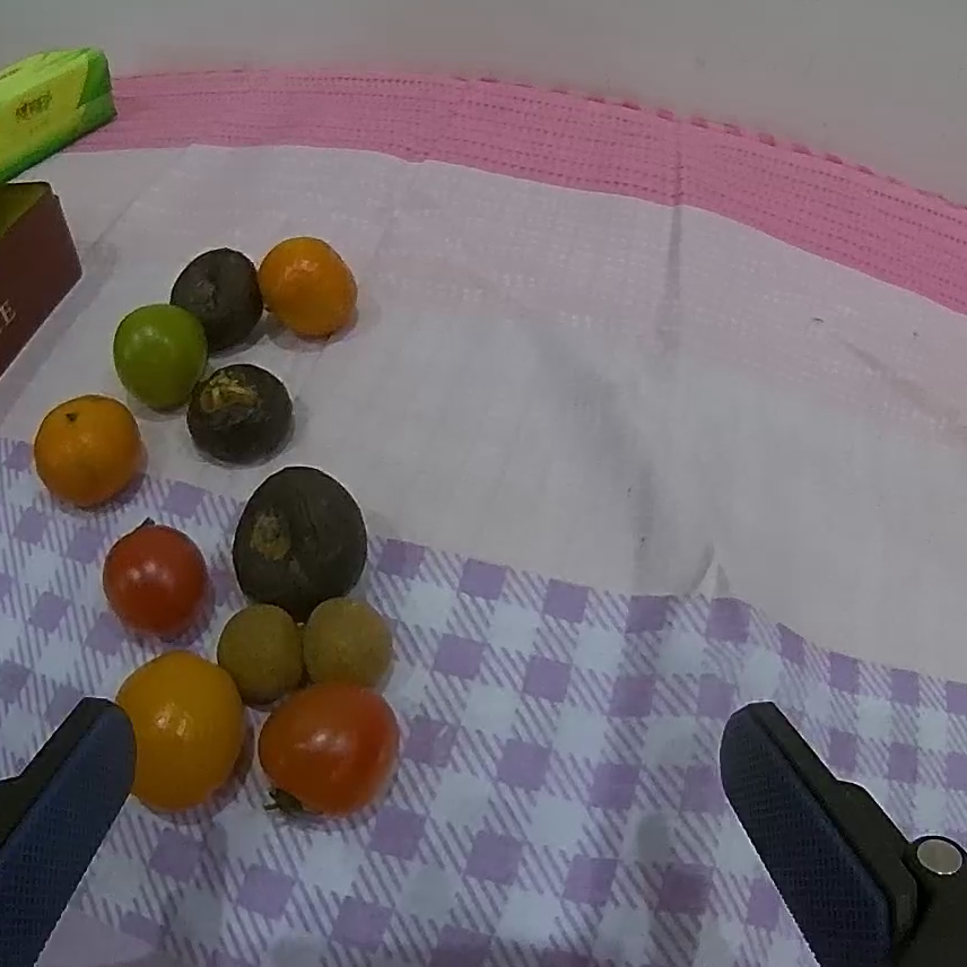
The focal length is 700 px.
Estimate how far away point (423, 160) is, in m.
0.367
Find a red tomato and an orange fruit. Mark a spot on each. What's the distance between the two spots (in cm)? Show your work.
Red tomato: at (155, 575), depth ≈ 17.9 cm
Orange fruit: at (306, 285), depth ≈ 24.8 cm
Gap across the image ≈ 10.5 cm
Depth gap = 24.8 − 17.9 = 6.9 cm
Distance = √(gap across the image² + depth gap²) = √(10.5² + 6.9²) = 12.6 cm
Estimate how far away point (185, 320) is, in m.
0.235
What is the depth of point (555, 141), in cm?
38.9
